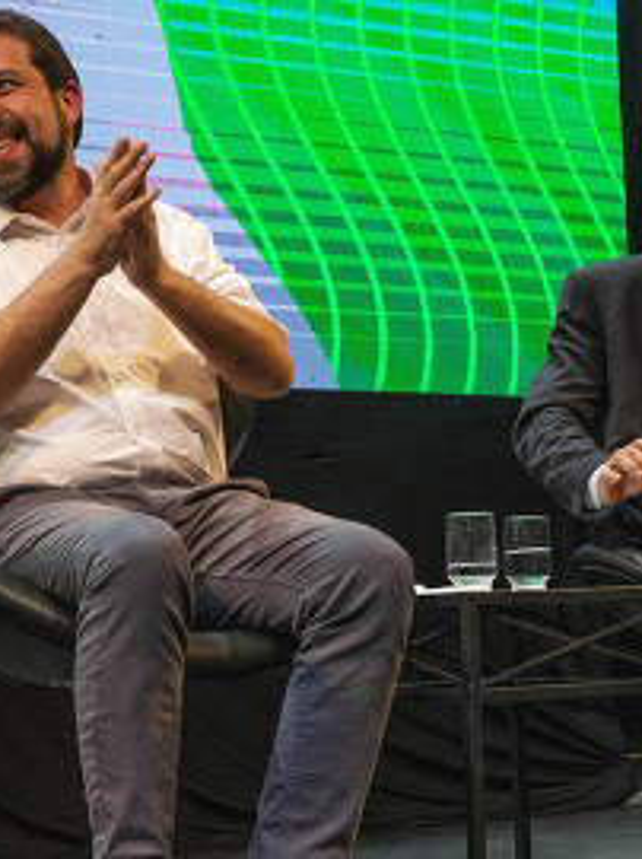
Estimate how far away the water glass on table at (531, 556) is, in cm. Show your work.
Edges: (527, 514), (527, 589)
Physical size ≈ 12.2 cm
Size in pixels = 589 − 514 = 75 px
Focal length ≈ 1750 px
Distance from the camera = focal length × physical size ÷ size in pixels = 1750 × 12.2 ÷ 75 = 284.7 cm
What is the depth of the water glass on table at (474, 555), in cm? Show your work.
Edges: (471, 511), (471, 589)
Physical size ≈ 12.4 cm
Size in pixels = 589 − 511 = 78 px
Distance from the camera = focal length × physical size ÷ size in pixels = 1750 × 12.4 ÷ 78 = 278.2 cm
